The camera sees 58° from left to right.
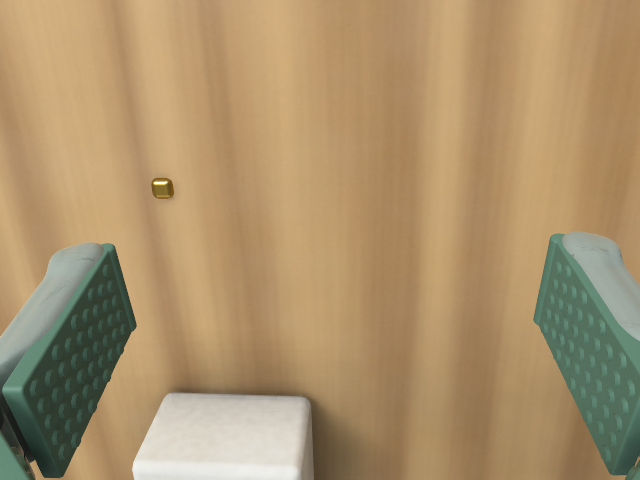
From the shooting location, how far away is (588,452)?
31.2 centimetres

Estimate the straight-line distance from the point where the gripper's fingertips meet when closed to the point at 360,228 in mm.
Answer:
133

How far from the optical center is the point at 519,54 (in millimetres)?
230

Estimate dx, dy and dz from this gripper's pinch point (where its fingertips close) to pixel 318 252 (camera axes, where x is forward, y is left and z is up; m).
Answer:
(0.138, 0.003, 0.003)

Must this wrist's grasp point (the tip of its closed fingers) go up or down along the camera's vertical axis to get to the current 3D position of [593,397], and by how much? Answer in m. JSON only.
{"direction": "down", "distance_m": 0.020}

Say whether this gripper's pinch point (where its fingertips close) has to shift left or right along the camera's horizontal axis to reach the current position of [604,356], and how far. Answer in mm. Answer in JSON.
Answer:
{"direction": "right", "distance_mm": 48}

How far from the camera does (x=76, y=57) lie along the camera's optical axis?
0.244 meters

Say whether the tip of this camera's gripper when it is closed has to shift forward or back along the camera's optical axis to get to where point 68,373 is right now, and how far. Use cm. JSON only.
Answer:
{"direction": "back", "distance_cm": 2.6}

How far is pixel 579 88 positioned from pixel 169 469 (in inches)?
9.55

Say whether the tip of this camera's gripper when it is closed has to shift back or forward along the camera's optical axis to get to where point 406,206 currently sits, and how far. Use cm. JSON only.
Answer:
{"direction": "forward", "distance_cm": 12.5}

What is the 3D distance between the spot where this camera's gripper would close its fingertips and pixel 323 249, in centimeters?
13.7

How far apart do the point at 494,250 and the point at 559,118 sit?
2.52 inches

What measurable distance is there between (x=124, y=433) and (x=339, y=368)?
0.133 meters

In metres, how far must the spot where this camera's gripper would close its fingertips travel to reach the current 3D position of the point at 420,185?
0.131

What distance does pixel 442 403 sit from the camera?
30.6 cm

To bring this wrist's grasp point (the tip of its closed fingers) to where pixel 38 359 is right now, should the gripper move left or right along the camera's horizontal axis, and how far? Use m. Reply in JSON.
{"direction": "left", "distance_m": 0.051}

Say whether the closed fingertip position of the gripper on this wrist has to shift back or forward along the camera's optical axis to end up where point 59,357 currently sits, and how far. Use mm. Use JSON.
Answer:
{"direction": "back", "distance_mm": 31}

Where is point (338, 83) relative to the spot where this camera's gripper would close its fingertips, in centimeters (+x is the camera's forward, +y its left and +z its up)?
(10.4, -0.5, 7.4)

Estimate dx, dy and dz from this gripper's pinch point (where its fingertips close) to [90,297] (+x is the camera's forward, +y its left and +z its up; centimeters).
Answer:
(-1.8, 4.9, -0.2)

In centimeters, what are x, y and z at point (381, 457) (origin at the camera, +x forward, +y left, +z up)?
(32.5, -3.4, -12.2)
